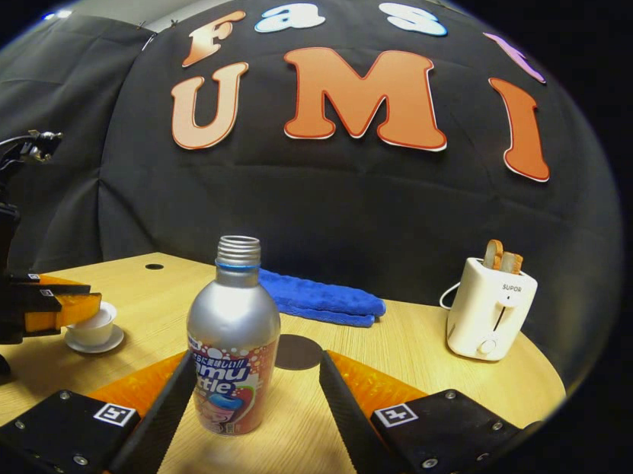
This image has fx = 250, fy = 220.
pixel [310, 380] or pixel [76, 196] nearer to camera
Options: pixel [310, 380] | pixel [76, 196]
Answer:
pixel [310, 380]
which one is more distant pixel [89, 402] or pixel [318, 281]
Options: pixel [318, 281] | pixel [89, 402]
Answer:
pixel [318, 281]
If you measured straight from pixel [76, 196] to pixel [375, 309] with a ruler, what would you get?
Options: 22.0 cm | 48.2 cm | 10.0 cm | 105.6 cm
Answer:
105.6 cm
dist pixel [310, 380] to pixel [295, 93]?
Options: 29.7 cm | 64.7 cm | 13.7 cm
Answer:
64.7 cm
